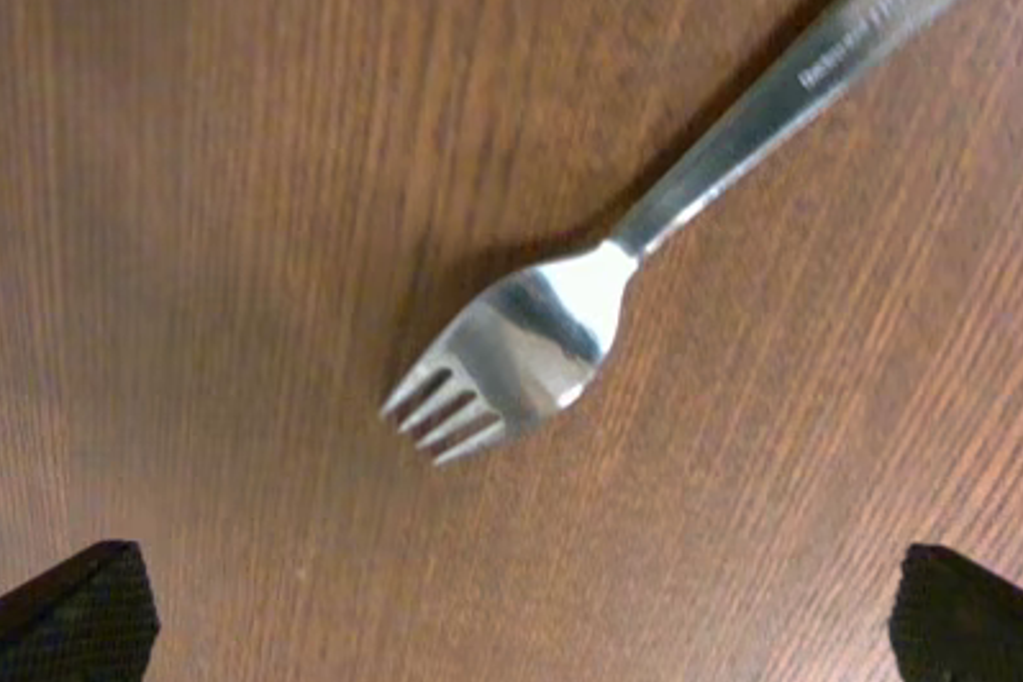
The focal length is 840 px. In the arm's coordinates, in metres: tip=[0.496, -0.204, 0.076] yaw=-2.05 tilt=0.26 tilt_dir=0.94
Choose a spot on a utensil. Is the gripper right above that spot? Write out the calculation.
Utensil: at (511, 360)
Where the gripper would land: (609, 328)
Gap right in the picture ≈ -0.020 m
Gap up in the picture ≈ -0.009 m
Picture right, in the arm's axes = (cos(yaw), sin(yaw)) = (cos(-2.05), sin(-2.05)) = (-0.461, -0.887)
Picture up, in the arm's axes = (-sin(yaw), cos(yaw)) = (0.887, -0.461)
Move = gap right × picture right + gap up × picture up = -0.020 × (-0.461, -0.887) + (-0.009) × (0.887, -0.461) = (0.001, 0.022) m
New position = tip + move = (0.496, -0.204) + (0.001, 0.022) = (0.497, -0.182) m
Length of the move = √(0.001² + 0.022²) = 0.022 m
Lined up (within 0.02 m)? 0.022 ≥ 0.02, so no
